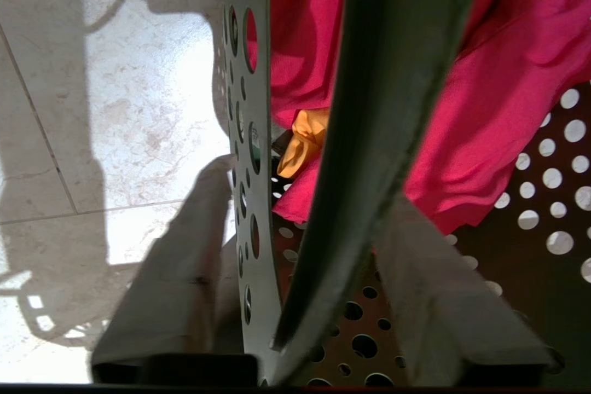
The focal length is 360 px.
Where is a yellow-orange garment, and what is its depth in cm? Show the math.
Pixel: (306, 144)
Edges: (293, 177), (316, 109)
Size in the image = sqrt((316 - 293)^2 + (177 - 109)^2) = 72 px
True size ≈ 5.8 cm
Depth = focal length * true size / size in the image = 360 * 5.8 / 72 = 29.0 cm
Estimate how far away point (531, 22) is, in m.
0.209
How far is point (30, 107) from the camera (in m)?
0.409
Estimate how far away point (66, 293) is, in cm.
55.3
